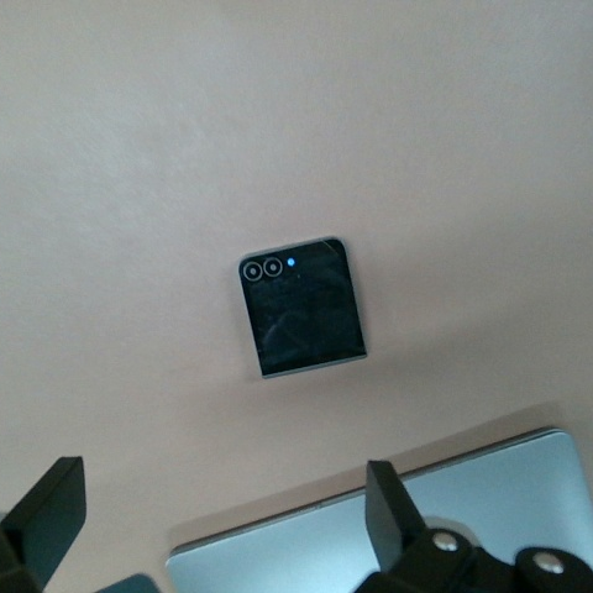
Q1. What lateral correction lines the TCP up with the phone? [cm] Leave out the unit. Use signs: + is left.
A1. -3.9

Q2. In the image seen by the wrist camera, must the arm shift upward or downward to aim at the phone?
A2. up

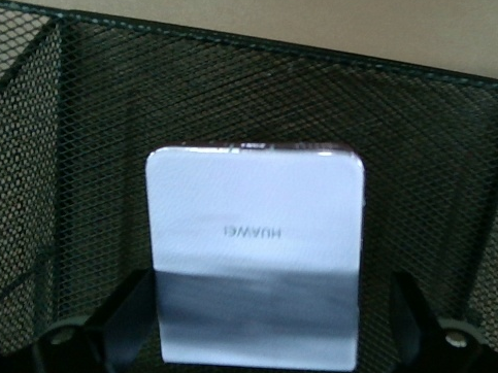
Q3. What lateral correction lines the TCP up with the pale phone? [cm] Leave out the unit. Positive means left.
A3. +0.5

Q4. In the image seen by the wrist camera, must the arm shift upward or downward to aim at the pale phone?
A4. up

